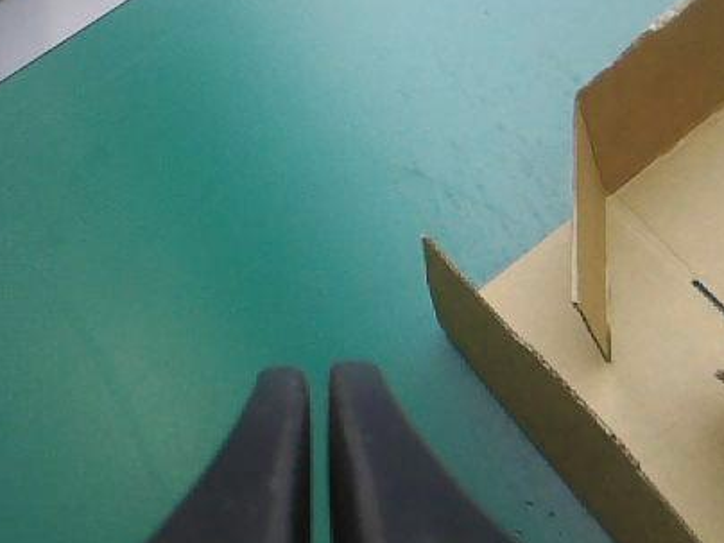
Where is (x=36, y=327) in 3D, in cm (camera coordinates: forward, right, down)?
(54.8, -20.3, 3.5)

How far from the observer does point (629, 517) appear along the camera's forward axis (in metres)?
0.35

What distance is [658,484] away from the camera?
0.40 metres

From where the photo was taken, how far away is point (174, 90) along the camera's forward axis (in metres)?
0.58

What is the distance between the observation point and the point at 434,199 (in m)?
0.49

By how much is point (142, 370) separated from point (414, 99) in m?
0.22

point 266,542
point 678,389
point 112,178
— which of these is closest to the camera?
point 266,542

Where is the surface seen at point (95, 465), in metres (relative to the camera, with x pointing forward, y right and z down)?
(0.498, -0.148, 0.108)

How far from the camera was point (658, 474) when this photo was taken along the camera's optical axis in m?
0.41

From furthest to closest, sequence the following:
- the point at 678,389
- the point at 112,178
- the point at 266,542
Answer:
1. the point at 112,178
2. the point at 678,389
3. the point at 266,542

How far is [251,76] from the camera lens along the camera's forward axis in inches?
22.13

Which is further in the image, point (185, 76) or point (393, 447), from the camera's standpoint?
point (185, 76)

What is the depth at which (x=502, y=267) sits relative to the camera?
460mm

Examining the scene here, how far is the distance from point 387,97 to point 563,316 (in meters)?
0.17

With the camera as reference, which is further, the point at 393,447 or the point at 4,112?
the point at 4,112

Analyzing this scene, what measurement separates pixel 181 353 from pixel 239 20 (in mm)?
231

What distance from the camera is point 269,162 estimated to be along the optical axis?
533mm

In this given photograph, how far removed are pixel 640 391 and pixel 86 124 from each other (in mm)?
394

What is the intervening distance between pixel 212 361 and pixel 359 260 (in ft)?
0.33

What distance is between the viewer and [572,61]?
0.49 meters

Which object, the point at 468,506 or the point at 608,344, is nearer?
the point at 468,506

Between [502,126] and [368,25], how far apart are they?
0.387ft

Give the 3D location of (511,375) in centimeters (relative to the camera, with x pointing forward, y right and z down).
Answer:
(37.9, 6.2, 4.3)
